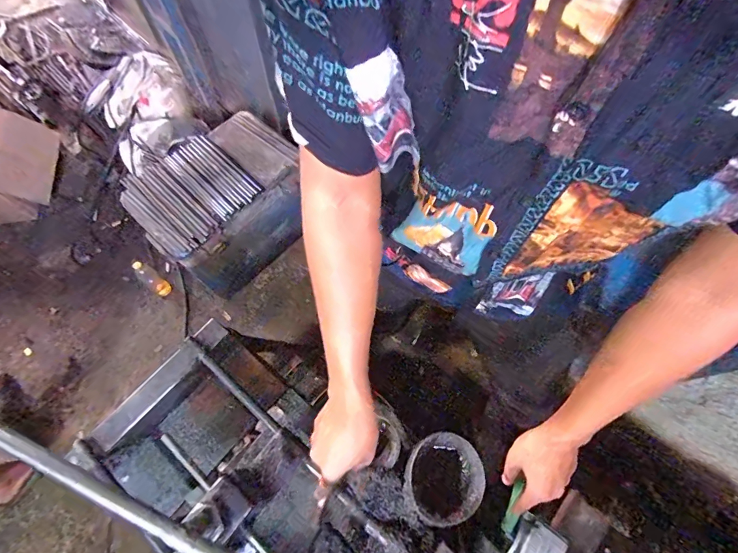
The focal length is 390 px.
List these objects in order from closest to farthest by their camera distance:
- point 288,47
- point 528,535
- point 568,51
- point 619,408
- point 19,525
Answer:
point 568,51
point 288,47
point 619,408
point 528,535
point 19,525

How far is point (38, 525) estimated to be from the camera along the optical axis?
1.147 meters

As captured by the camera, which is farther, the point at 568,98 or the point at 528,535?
the point at 528,535

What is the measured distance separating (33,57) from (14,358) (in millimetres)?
1527

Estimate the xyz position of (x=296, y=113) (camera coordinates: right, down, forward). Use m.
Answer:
(-0.056, -0.126, 0.303)

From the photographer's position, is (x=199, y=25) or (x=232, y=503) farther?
(x=199, y=25)

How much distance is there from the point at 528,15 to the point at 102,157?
72.95 inches

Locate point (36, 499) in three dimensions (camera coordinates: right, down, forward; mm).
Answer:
(-997, 669, 1173)

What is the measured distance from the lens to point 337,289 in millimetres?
412

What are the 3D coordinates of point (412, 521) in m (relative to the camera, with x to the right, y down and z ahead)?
(0.061, 0.345, 0.552)

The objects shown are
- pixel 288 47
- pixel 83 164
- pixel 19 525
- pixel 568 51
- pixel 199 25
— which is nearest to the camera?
pixel 568 51

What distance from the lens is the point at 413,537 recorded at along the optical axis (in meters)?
0.542

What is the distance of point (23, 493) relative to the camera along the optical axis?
1174 mm

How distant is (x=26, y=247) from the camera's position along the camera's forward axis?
142.9 cm

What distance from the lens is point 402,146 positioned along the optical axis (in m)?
0.356

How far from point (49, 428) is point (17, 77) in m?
1.489

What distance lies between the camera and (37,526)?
3.759 ft

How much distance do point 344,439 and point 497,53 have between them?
39.4cm

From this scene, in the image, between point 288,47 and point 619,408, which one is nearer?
point 288,47

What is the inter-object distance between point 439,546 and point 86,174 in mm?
1778

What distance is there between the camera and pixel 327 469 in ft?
1.466

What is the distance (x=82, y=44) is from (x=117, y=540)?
212.8cm

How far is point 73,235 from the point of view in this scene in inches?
58.66
